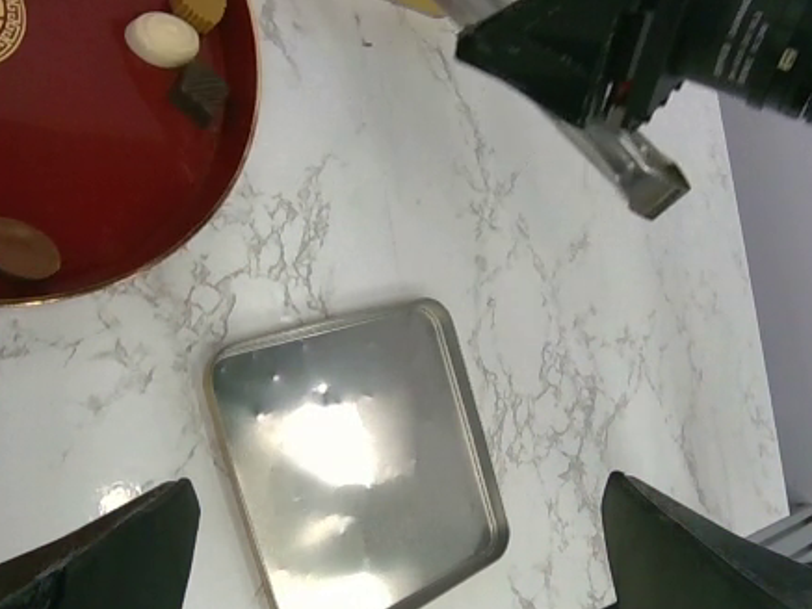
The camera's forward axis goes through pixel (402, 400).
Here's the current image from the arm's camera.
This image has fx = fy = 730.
With the camera at the origin and axes x forward, y right, z up, what are the coordinates of the brown round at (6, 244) in mm?
=> [318, -175, 69]
